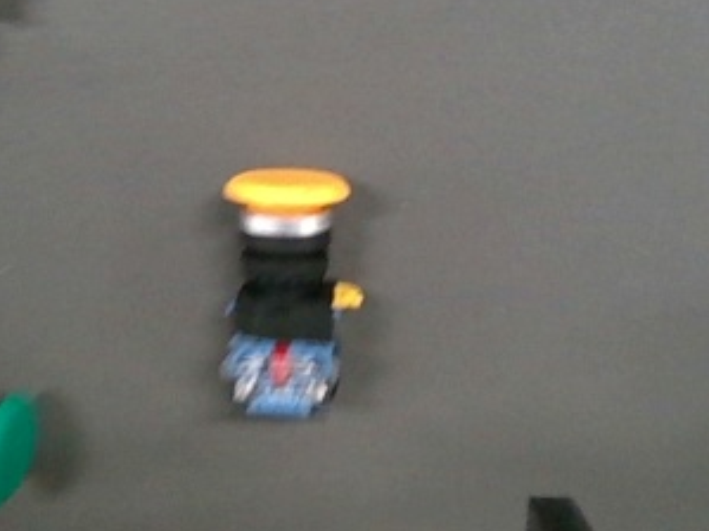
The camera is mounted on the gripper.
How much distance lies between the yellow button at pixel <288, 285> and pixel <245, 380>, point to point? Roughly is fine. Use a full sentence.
The yellow button at pixel <288, 285> and pixel <245, 380> are 3 centimeters apart.

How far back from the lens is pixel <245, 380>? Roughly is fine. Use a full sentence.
The z-distance from the camera to pixel <245, 380> is 29 centimeters.

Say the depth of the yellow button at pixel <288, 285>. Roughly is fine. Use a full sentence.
The yellow button at pixel <288, 285> appears at a camera distance of 29 centimeters.

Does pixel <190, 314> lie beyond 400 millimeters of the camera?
No

